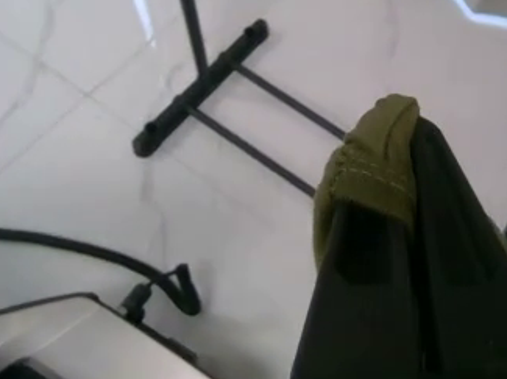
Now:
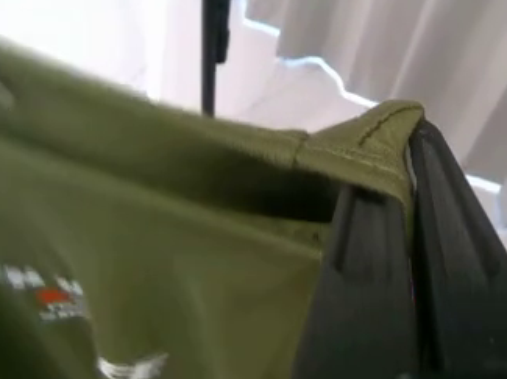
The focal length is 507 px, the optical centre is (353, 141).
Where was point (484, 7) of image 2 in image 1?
out of view
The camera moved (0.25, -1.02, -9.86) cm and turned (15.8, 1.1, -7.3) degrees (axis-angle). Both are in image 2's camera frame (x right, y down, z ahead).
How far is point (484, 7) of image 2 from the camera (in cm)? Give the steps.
In image 1: out of view, so can't triangulate
Estimated depth ~ 115.7 cm
